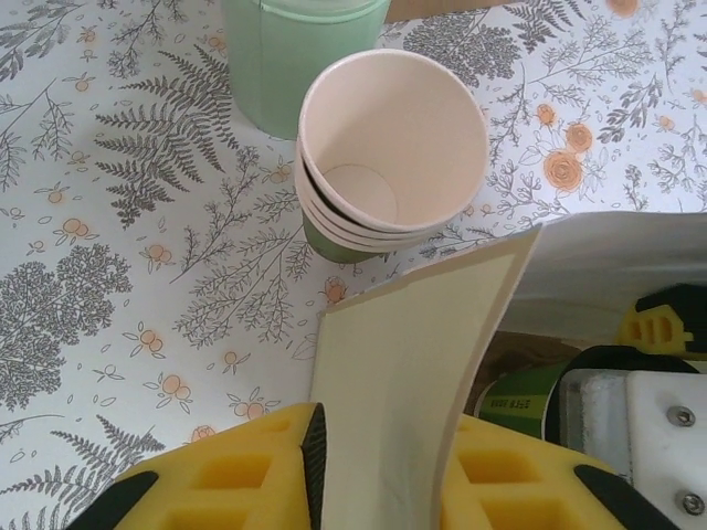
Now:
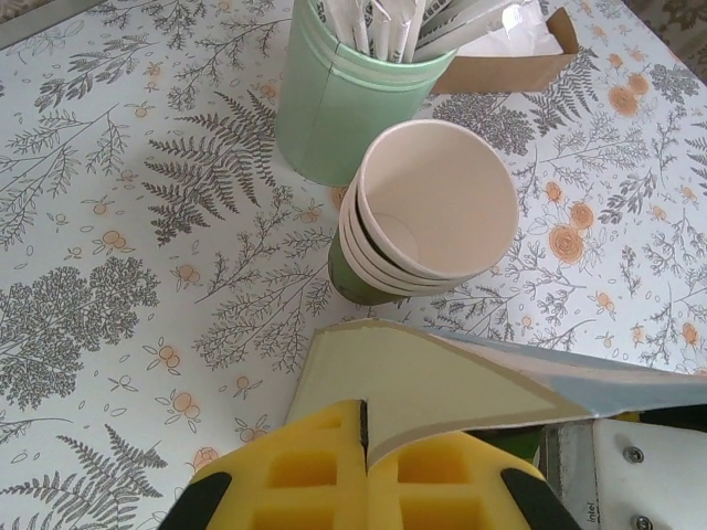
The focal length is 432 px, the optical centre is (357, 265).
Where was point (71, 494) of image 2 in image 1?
[74, 485]
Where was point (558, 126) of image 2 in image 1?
[547, 39]
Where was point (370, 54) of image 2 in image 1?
out of view
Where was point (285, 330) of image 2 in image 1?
[268, 299]
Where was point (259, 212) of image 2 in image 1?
[224, 178]
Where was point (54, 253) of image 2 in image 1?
[16, 249]
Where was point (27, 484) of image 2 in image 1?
[29, 480]
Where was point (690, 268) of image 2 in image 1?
[703, 180]
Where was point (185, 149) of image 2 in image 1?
[135, 120]
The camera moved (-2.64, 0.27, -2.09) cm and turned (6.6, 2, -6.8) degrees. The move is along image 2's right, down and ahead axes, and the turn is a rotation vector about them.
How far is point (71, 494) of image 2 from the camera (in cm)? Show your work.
Same point in image 1: (74, 485)
Lens distortion: small
With the camera's turn undone = (74, 485) rotated by (-6.6, -2, 6.8) degrees = (3, 518)
Shift in x = 3 - 71 = -68 px
Pixels from centre = 3 - 357 = -354 px
Depth = (focal length * move right - pixels from centre * move ahead) / shift = (432 * (-2.64) - (-354) * (-2.09)) / (-68) = (-1140.48 - 739.86) / (-68) = -1880.34 / (-68) = 27.7 cm
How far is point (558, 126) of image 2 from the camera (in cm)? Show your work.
Same point in image 1: (547, 39)
Lens distortion: small
With the camera's turn undone = (547, 39) rotated by (-6.6, -2, 6.8) degrees = (542, 123)
Shift in x = 542 - 558 = -16 px
Pixels from centre = 542 - 357 = 185 px
Depth = (focal length * move right - pixels from centre * move ahead) / shift = (432 * (-2.64) - 185 * (-2.09)) / (-16) = (-1140.48 - (-386.65)) / (-16) = -753.83 / (-16) = 47.1 cm
